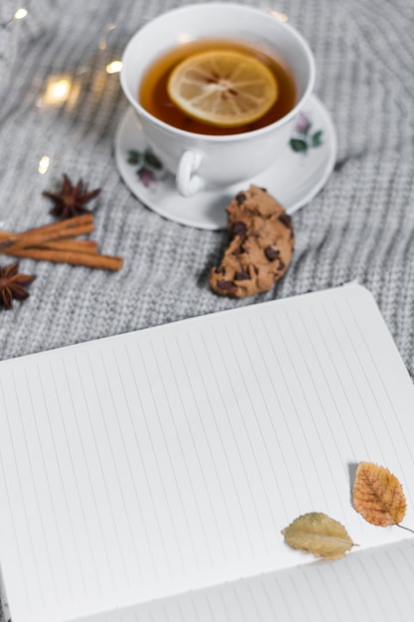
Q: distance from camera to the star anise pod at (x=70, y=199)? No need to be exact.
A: About 69 centimeters.
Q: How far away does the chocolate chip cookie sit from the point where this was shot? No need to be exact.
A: About 66 centimeters.
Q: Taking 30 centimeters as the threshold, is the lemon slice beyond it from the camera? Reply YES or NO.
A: YES.
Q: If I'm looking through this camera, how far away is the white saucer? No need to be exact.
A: About 69 centimeters.
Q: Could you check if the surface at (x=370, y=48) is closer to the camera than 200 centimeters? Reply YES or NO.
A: YES.
